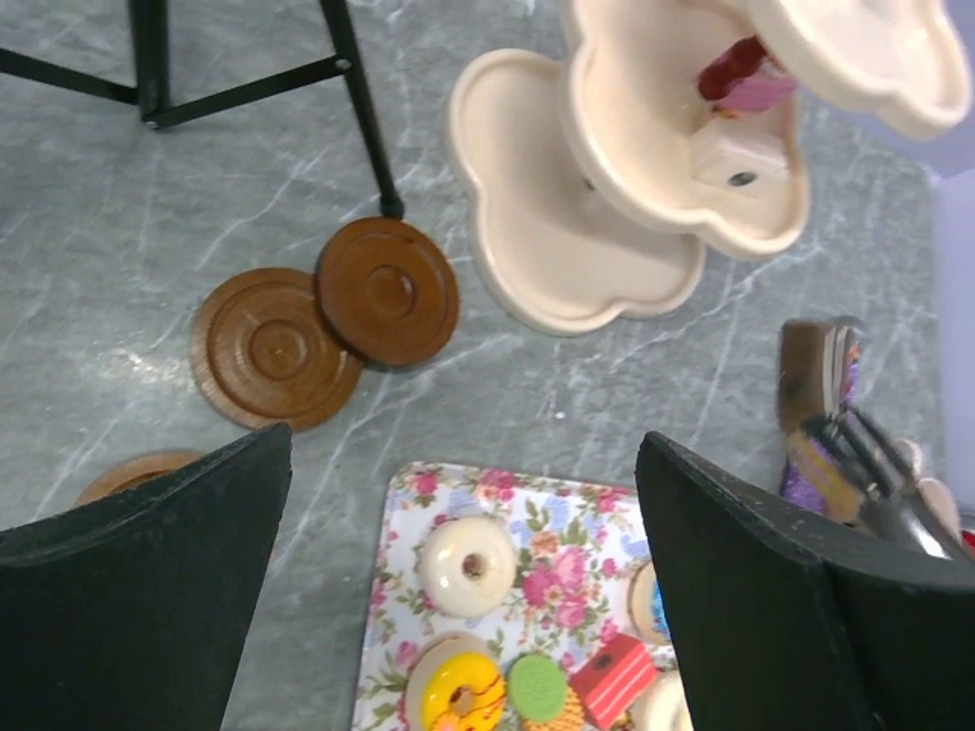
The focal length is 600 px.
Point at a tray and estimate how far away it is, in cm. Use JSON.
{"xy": [576, 533], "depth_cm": 48.1}
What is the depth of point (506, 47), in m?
0.525
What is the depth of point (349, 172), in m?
0.441
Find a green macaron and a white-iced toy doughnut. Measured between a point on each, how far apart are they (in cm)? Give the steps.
Green macaron: at (537, 678), depth: about 42.9 cm
White-iced toy doughnut: at (468, 555), depth: about 41.9 cm
Difference across the image: about 10.6 cm
Depth difference = 42.9 - 41.9 = 1.0 cm
Straight-line distance = sqrt(difference across the image^2 + depth difference^2) = sqrt(10.6^2 + 1.0^2) = 10.6 cm
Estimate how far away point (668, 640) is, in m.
0.480
